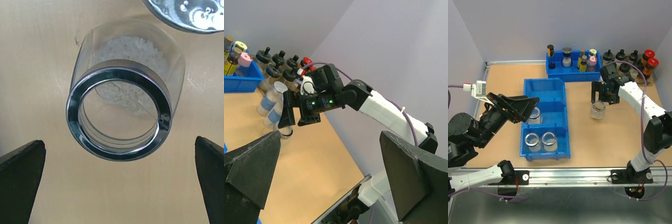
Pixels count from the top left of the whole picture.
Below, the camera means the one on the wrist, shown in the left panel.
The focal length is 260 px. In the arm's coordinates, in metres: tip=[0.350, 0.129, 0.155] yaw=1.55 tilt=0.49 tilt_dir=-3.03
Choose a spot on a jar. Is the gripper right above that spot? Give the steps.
Jar: at (121, 107)
Spot straight below the gripper: (132, 83)
Error right in the picture ≈ -0.011 m
Error up in the picture ≈ -0.026 m
Picture right, in the arm's axes = (cos(yaw), sin(yaw)) = (cos(1.55), sin(1.55)) = (0.021, 1.000)
Picture up, in the arm's axes = (-sin(yaw), cos(yaw)) = (-1.000, 0.021)
Move = error right × picture right + error up × picture up = -0.011 × (0.021, 1.000) + (-0.026) × (-1.000, 0.021) = (0.026, -0.012) m
Goal = tip + move = (0.350, 0.129) + (0.026, -0.012) = (0.376, 0.117) m
Distance to move = √(0.026² + (-0.012)²) = 0.029 m
Lined up (within 0.02 m)? 0.029 ≥ 0.02, so no
